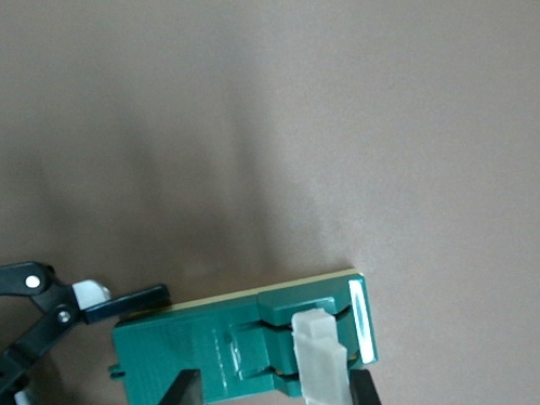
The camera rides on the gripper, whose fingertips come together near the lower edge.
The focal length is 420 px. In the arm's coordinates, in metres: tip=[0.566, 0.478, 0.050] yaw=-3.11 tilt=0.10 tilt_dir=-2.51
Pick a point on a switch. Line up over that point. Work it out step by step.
Switch: pixel (199, 352)
Going straight down, the gripper lands at: (270, 372)
Error right in the image ≈ -0.032 m
Error up in the image ≈ 0.009 m
Image right, in the arm's axes = (cos(yaw), sin(yaw)) = (cos(-3.11), sin(-3.11)) = (-1.000, -0.032)
Image up, in the arm's axes = (-sin(yaw), cos(yaw)) = (0.032, -1.000)
Move = error right * image right + error up * image up = -0.032 * (-1.000, -0.032) + 0.009 * (0.032, -1.000) = (0.032, -0.008) m
Target = tip + move = (0.566, 0.478) + (0.032, -0.008) = (0.598, 0.470) m
Length of the move = sqrt(0.032^2 + (-0.008)^2) = 0.033 m
Lined up to begin with (within 0.02 m)? 0.033 >= 0.02, so no
